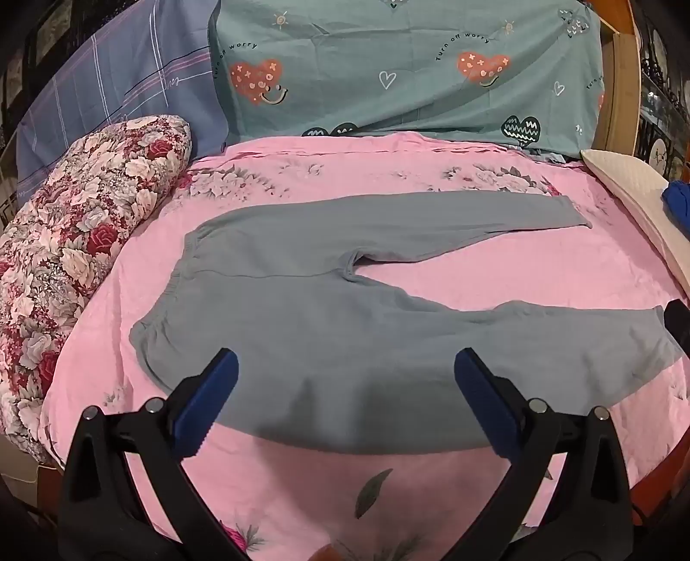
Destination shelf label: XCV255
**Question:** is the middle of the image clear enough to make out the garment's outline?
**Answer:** Yes, the garment's outline is clear, with some soft shadows falling across the lower part.

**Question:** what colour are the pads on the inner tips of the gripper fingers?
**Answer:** Dark blue

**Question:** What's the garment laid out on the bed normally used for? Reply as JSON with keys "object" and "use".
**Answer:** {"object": "pants", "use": "worn to cover the legs and lower body"}

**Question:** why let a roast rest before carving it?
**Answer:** Resting lets the juices settle back through the meat so less runs out when you cut it.

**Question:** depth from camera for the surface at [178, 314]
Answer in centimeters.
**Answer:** ~25.1 centimeters

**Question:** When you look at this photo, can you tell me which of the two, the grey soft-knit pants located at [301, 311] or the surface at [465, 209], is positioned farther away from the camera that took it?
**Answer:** the surface at [465, 209]

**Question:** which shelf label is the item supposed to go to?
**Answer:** XCV255

